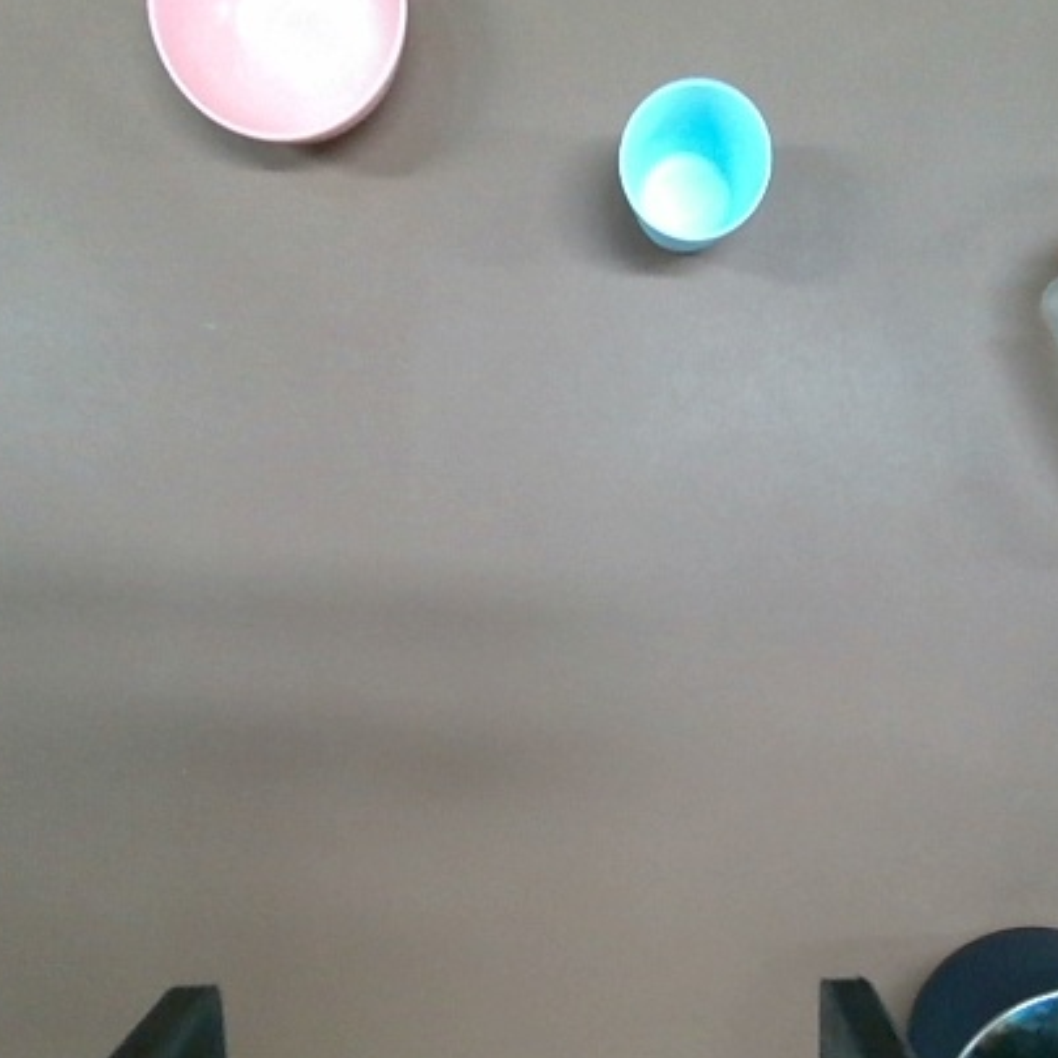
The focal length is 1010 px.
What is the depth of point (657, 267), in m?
0.579
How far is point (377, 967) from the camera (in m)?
0.664
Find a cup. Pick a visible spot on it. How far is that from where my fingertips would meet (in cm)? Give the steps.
Where the fingertips would meet: pixel (527, 993), depth ≈ 16.4 cm
Cup: pixel (696, 158), depth ≈ 55.4 cm
Ahead = object depth - fingertip depth = 55.4 - 16.4 = 39.0 cm
Right of the fingertips ≈ 6.7 cm
Down from the fingertips ≈ -31.7 cm
Total distance = sqrt(ahead^2 + right^2 + down^2) = sqrt(39.0^2 + 6.7^2 + (-31.7)^2) = 50.7 cm
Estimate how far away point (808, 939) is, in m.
0.652
